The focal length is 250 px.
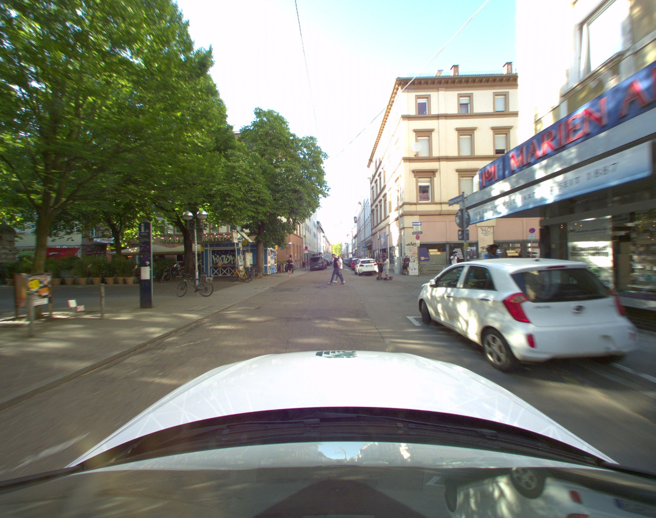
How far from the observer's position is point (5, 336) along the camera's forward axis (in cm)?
506

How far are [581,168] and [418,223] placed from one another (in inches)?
590

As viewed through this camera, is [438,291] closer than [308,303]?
Yes

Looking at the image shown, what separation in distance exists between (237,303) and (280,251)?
2382cm

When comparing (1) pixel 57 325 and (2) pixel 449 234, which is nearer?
(1) pixel 57 325

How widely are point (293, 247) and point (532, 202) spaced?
3171cm

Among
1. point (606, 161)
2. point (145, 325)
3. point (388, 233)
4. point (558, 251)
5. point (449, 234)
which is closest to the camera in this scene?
point (606, 161)

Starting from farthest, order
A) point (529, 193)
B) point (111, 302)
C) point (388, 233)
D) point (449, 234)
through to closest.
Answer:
point (388, 233) > point (449, 234) > point (111, 302) > point (529, 193)

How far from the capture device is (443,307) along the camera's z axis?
4.77 meters

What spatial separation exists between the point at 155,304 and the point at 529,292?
10.3m

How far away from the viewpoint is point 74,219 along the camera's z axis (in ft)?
68.2

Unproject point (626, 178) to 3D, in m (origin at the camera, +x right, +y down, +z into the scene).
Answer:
(4.17, -1.11, 3.48)

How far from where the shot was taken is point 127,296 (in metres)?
11.7

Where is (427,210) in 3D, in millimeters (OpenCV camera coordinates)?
(7905, -3885, 20471)

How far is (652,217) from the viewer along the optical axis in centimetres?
502

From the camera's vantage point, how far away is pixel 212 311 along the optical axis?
7607 mm

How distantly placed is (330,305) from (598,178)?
650 centimetres

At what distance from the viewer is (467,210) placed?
7169 mm

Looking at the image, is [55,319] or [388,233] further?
[388,233]

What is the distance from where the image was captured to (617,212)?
188 inches

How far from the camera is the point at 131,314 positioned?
23.2 ft

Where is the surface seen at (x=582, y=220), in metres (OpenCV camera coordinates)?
(6.02, -0.88, 5.90)

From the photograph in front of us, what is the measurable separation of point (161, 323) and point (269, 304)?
3132mm
